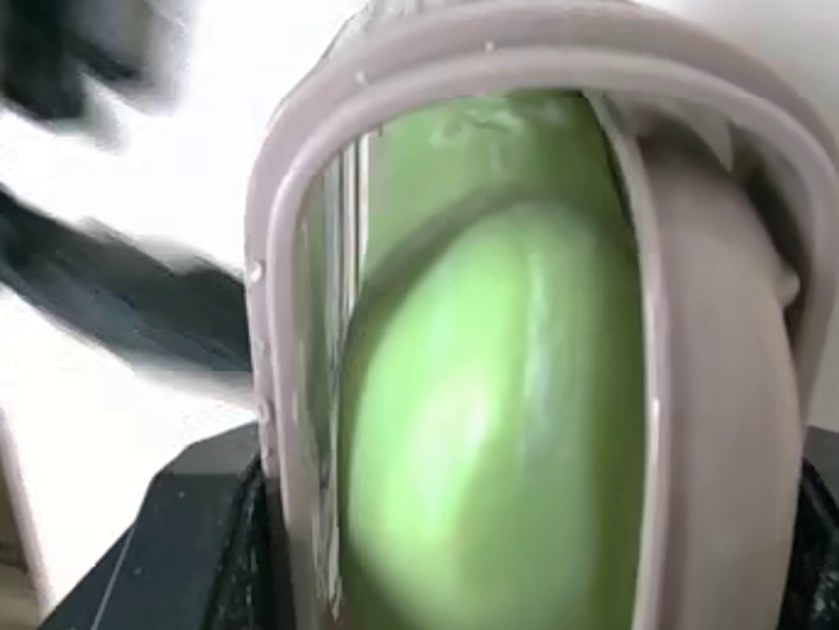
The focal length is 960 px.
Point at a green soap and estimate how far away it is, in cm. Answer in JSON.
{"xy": [491, 450], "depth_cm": 6.0}
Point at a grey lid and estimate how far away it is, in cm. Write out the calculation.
Location: (725, 157)
Edges: (256, 348), (802, 439)
Size in the image = √((802 − 256)² + (439 − 348)²) = 554 px
True size ≈ 3.9 cm
Distance = focal length × true size / size in the image = 960 × 3.9 / 554 = 6.8 cm
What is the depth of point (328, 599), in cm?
7.5
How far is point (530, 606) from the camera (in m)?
0.063
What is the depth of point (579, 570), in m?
0.062
